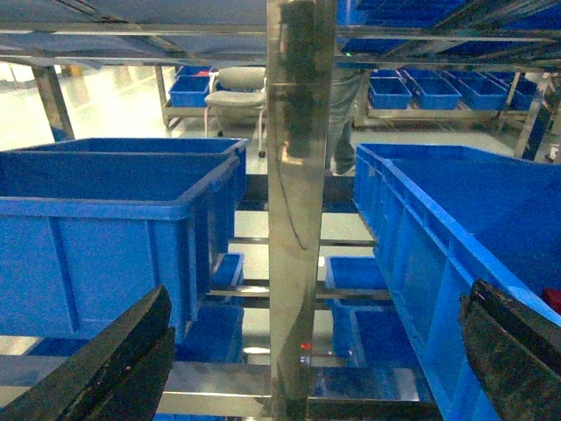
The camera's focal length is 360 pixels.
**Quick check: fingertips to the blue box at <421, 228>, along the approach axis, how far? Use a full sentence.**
The approach depth from the fingertips to the blue box at <421, 228> is about 26.6 cm.

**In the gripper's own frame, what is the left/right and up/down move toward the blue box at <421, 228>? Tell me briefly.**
Shift 14.3 cm right and 14.5 cm down.

